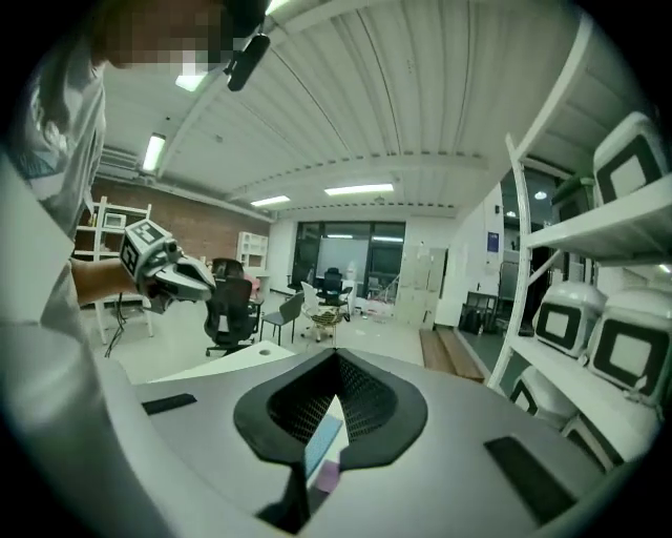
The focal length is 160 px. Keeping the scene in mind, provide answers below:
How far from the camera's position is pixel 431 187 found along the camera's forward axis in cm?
256.1

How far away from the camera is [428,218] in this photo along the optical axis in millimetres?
3362

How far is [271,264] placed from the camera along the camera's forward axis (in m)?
5.236

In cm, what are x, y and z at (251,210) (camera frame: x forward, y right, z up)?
(433.8, -258.7, 185.6)

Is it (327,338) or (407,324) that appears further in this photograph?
(407,324)

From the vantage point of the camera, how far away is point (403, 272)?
3.285 m

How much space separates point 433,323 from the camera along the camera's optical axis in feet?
9.774

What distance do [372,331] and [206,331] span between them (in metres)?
2.721

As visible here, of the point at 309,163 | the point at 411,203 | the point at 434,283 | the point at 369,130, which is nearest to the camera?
the point at 369,130

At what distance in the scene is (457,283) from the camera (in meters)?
2.841

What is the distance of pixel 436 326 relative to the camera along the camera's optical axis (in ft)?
9.735

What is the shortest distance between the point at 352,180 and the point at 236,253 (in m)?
3.864

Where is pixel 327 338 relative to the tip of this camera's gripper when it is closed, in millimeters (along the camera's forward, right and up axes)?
(2380, -149, -1045)

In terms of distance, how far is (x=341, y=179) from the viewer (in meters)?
2.882

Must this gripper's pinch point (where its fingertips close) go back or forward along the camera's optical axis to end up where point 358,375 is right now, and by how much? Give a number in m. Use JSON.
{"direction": "back", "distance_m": 0.024}

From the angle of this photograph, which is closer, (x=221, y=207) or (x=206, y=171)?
(x=206, y=171)

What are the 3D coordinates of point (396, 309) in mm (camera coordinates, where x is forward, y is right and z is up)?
(3372, 1328, -840)

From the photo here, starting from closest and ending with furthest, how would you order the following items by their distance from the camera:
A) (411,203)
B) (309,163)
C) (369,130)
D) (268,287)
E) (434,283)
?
(369,130)
(309,163)
(434,283)
(411,203)
(268,287)

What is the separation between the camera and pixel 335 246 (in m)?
4.675

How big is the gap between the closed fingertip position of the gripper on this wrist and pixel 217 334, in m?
1.694

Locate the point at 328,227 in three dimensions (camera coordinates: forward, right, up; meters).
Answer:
(4.804, -0.262, 1.363)

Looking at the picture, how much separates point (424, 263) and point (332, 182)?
255.5 cm

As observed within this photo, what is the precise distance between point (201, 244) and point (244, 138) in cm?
301.5

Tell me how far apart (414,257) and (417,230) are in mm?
767

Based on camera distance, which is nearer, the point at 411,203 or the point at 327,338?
the point at 327,338

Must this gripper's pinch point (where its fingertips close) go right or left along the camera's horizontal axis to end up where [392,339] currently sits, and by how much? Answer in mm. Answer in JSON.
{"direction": "right", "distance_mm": 1015}

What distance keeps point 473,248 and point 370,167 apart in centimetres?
287.4
